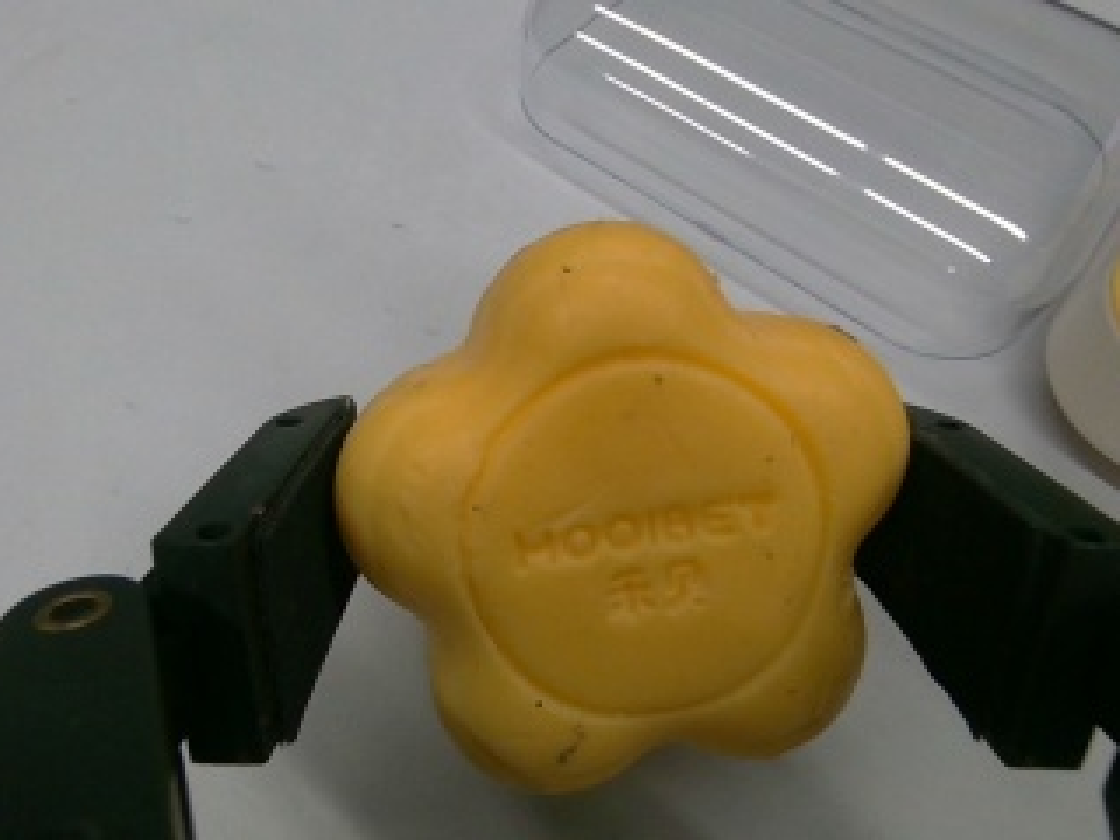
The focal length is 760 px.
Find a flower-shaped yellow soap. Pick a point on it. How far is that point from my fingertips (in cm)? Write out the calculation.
Where the fingertips would meet: at (601, 464), depth ≈ 11.2 cm
Flower-shaped yellow soap: at (617, 481), depth ≈ 7.1 cm
Ahead = object depth − fingertip depth = 7.1 − 11.2 = -4.1 cm
Right of the fingertips ≈ -0.2 cm
Down from the fingertips ≈ -0.1 cm
Straight-line distance = √(ahead² + right² + down²) = √((-4.1)² + (-0.2)² + (-0.1)²) = 4.1 cm
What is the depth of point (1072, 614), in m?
0.065
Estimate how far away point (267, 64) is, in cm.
19.1
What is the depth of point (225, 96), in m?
0.185
